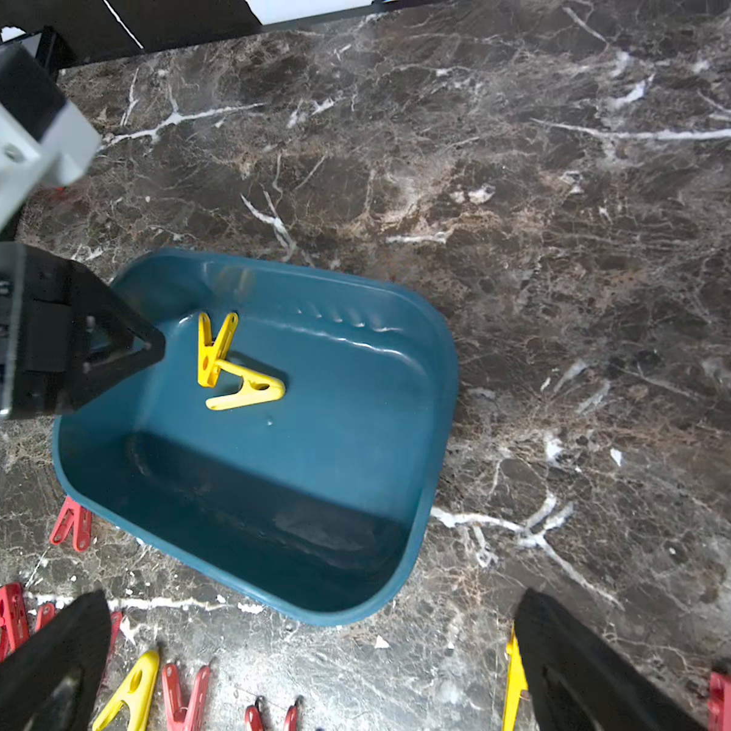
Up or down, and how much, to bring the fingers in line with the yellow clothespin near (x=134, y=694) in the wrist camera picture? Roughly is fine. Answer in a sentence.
In the wrist camera image, the vertical offset of the yellow clothespin near (x=134, y=694) from the gripper's pointing line is 20 cm down.
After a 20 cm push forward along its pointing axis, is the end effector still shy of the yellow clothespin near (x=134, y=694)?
no
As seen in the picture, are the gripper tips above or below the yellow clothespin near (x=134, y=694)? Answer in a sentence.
In the picture, the gripper tips are above the yellow clothespin near (x=134, y=694).
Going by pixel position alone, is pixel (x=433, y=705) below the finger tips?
Yes.
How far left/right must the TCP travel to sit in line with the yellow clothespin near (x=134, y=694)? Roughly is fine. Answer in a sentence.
With respect to the gripper tips, the lateral displacement of the yellow clothespin near (x=134, y=694) is 11 cm to the left.
